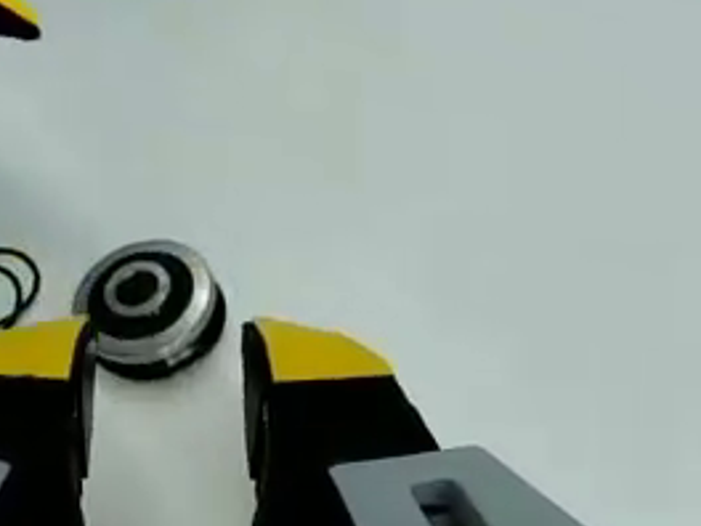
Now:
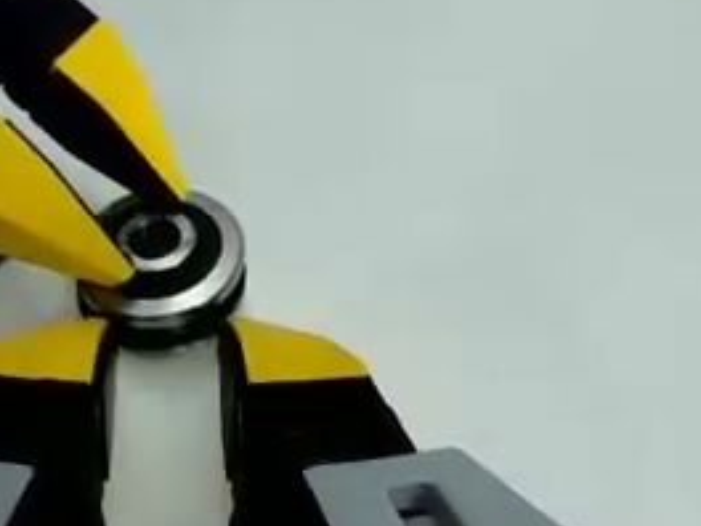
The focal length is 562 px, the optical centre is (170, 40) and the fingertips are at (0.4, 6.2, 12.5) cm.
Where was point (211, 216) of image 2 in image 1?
[186, 254]
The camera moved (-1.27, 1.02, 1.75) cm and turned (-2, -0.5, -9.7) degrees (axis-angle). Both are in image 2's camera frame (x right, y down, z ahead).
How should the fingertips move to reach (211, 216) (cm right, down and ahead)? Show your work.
Match in image 1: (186, 254)
Lens distortion: small
Without the rotation = (186, 254) rotated by (2, 0.5, 9.7) degrees = (156, 232)
Parallax in x = 156 - 211 = -55 px
Pixels from centre = 156 - 170 = -14 px
Depth = (focal length * move right - pixels from centre * move ahead) / parallax = (562 * (-1.27) - (-14) * 1.75) / (-55) = (-713.74 - (-24.5)) / (-55) = -689.24 / (-55) = 12.5 cm
Right of the camera ~ 0.9 cm
Down from the camera ~ 4.1 cm
Offset = (right, down, depth) - fingertips = (0.9, 4.1, 12.5) - (0.4, 6.2, 12.5) = (0.5, -2.1, 0.0) cm
Between the fingers? no
